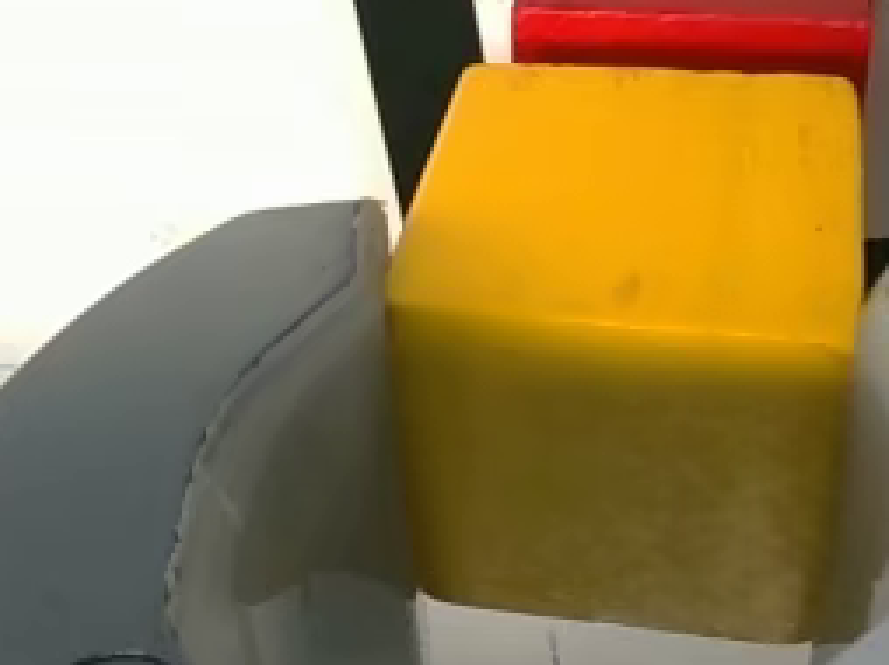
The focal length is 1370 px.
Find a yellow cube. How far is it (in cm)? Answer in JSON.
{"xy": [628, 274], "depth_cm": 11.2}
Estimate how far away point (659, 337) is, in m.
0.107
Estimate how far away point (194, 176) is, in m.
0.229
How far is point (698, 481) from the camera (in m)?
0.114
